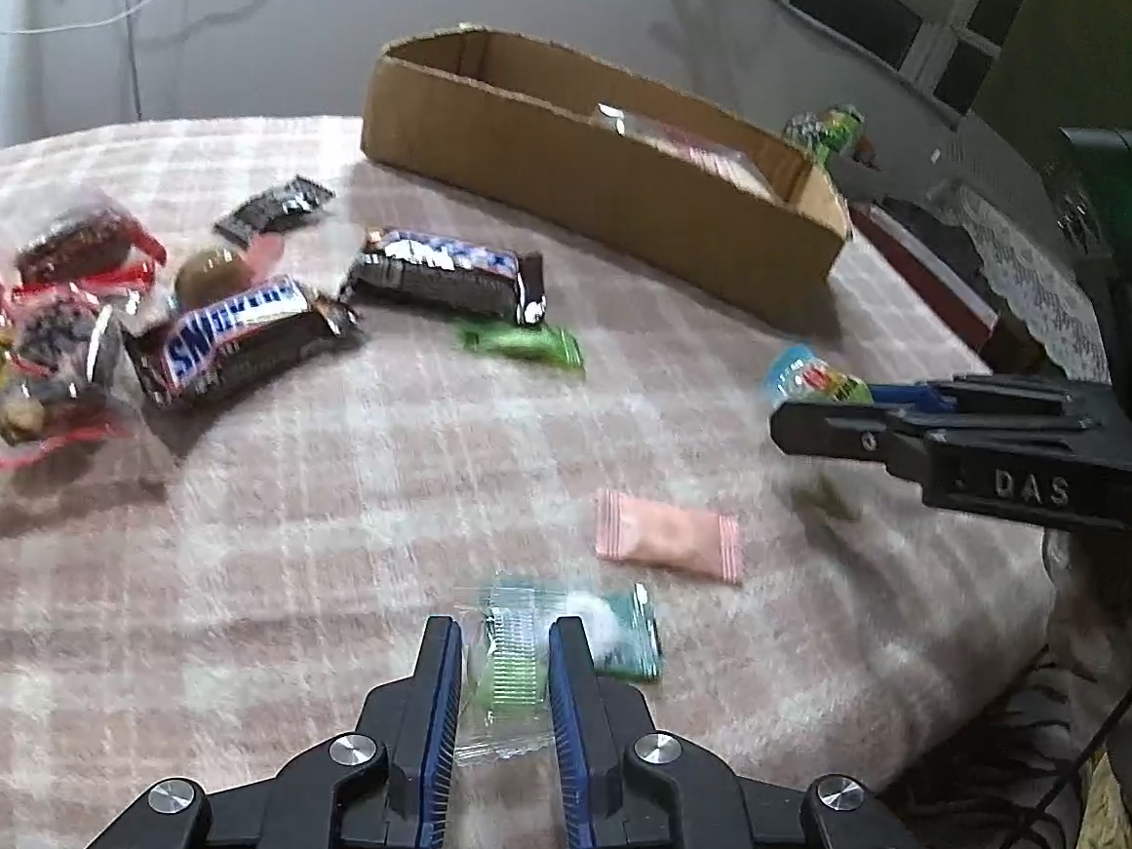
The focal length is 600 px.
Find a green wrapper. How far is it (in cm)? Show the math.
Position in the image: (545, 344)
Edges: (457, 328), (580, 351)
Apparent size = sqrt((580 - 457)^2 + (351 - 328)^2) = 125 px
Real size: about 4.6 cm
Depth = focal length * real size / apparent size = 600 * 4.6 / 125 = 22.1 cm
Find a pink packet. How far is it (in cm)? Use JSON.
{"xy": [638, 529], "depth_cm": 17.3}
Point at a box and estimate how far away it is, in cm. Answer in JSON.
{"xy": [480, 111], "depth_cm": 24.5}
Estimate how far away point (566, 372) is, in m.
0.213
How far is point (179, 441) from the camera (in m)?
0.155
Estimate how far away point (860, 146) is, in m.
0.776
